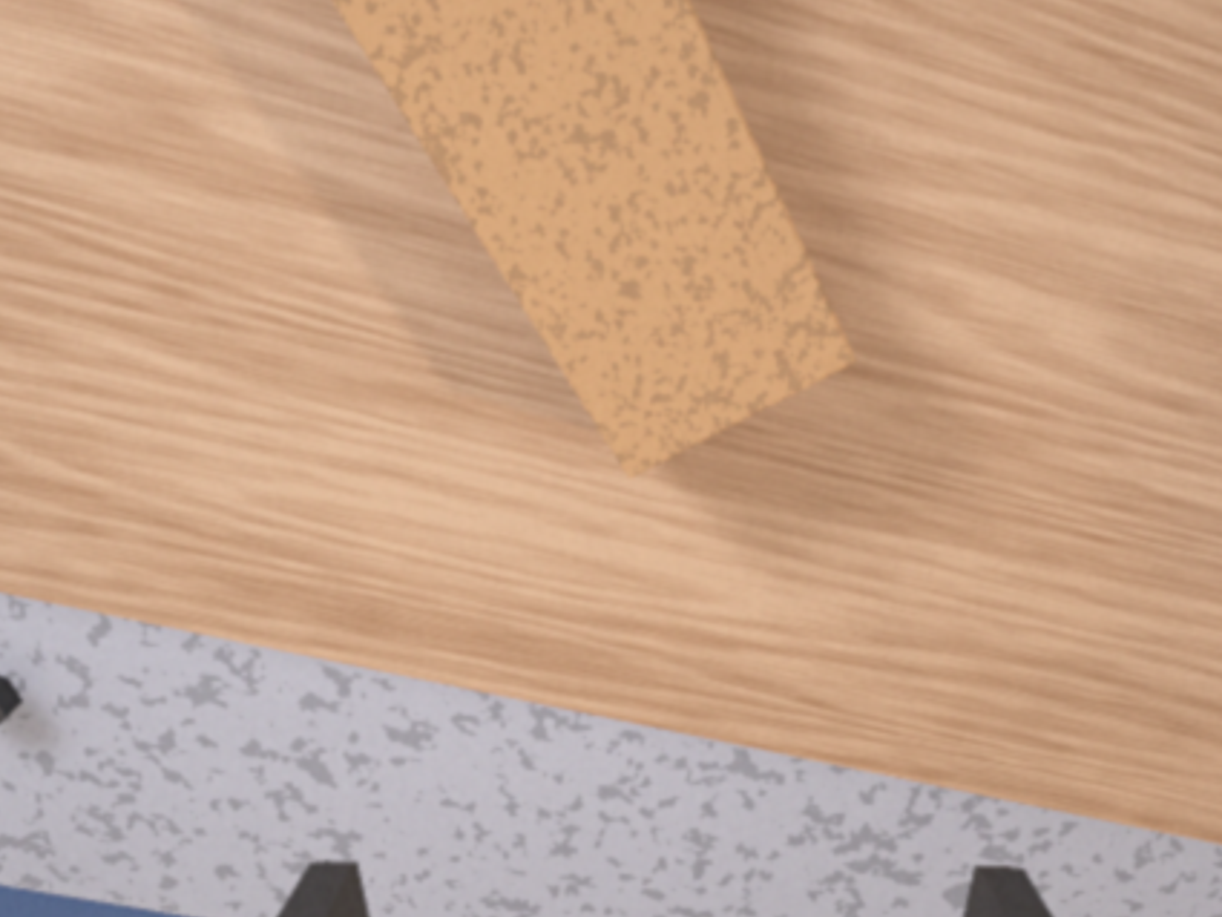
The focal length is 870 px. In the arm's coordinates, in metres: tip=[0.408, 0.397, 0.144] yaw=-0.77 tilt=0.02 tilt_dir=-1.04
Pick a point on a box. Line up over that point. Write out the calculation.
Box: pixel (608, 191)
Where the gripper would land: (657, 476)
Offset right in the image ≈ -0.010 m
Offset up in the image ≈ 0.074 m
Image right, in the arm's axes = (cos(yaw), sin(yaw)) = (cos(-0.77), sin(-0.77)) = (0.718, -0.696)
Image up, in the arm's axes = (-sin(yaw), cos(yaw)) = (0.696, 0.718)
Move = offset right · image right + offset up · image up = -0.010 · (0.718, -0.696) + 0.074 · (0.696, 0.718) = (0.044, 0.060) m
Goal = tip + move = (0.408, 0.397) + (0.044, 0.060) = (0.452, 0.457) m
Length of the move = √(0.044² + 0.060²) = 0.074 m
Already lined up (within 0.02 m)? 0.074 ≥ 0.02, so no
